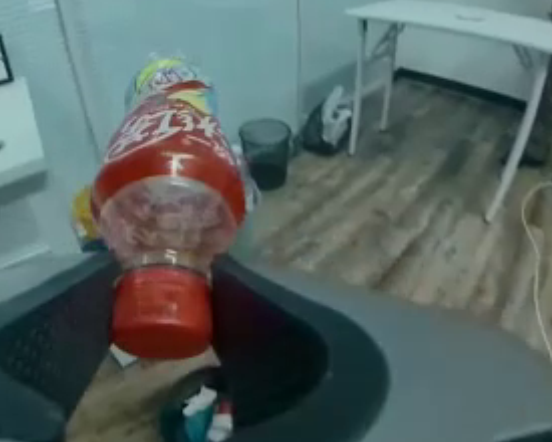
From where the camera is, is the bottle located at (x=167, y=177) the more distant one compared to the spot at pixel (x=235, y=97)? No.
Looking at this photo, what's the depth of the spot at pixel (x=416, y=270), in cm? Somewhere near 114.9 cm.
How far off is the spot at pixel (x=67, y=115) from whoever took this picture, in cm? 78.6 cm or so.
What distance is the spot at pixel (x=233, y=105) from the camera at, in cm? I'd say 128.3 cm.
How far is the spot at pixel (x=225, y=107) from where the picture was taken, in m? Its depth is about 1.258 m.
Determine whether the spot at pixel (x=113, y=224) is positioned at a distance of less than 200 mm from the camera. Yes.
